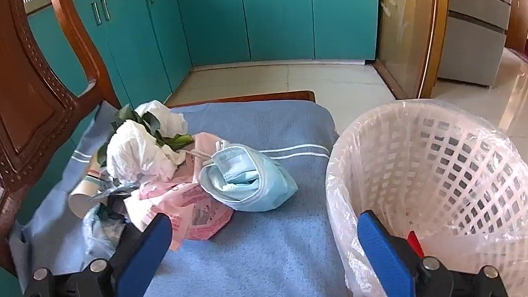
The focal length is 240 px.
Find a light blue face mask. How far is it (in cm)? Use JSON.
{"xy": [240, 177], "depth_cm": 21.9}
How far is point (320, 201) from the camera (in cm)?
23.4
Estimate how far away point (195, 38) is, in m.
1.436
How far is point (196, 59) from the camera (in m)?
1.539
